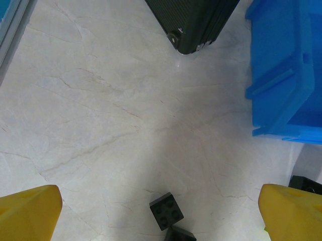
sideways and up-down fingertip shift to the tiny black cube brick at pixel (166, 211) - Right 0.9 centimeters; down 13.1 centimeters.
the tiny black cube brick at pixel (166, 211) camera distance - 23.9 centimeters.
